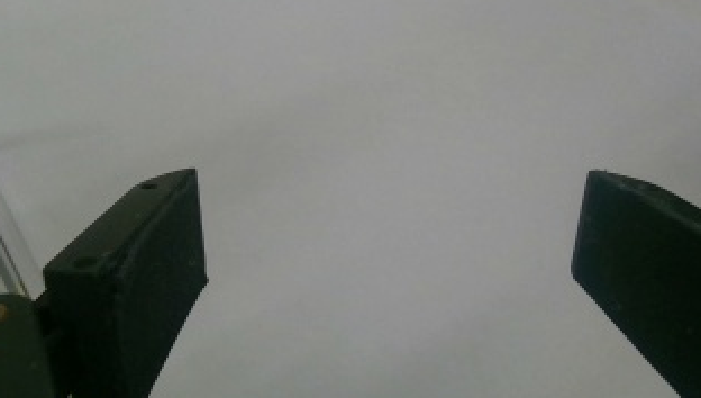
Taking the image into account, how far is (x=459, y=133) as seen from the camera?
27.0 cm

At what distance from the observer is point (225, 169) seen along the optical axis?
0.724 ft

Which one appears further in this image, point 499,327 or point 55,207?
point 499,327

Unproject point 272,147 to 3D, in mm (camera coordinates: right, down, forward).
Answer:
(-37, -25, 232)

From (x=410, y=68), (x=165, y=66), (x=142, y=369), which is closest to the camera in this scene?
(x=142, y=369)

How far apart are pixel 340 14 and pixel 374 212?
0.391ft

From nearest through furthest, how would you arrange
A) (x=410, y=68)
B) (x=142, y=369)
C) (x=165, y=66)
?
(x=142, y=369) < (x=165, y=66) < (x=410, y=68)

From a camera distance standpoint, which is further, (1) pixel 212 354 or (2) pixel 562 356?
(2) pixel 562 356

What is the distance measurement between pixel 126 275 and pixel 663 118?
366 millimetres

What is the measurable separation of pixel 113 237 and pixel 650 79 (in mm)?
376

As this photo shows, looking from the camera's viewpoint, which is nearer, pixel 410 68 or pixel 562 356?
pixel 562 356

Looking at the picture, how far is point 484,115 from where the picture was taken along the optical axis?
28.1 centimetres

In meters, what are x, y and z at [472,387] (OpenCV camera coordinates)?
(0.054, 0.084, 0.219)

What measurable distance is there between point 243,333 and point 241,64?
131mm

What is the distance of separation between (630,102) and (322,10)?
0.214m

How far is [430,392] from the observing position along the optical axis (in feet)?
0.698

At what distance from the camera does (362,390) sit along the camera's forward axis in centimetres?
20.4

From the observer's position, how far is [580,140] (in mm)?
299

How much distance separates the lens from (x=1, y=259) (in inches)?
7.15

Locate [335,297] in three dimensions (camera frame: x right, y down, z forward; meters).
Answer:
(-0.007, 0.043, 0.215)

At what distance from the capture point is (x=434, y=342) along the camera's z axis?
0.222 metres

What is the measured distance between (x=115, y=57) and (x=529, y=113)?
0.228 m

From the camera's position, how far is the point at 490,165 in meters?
0.269
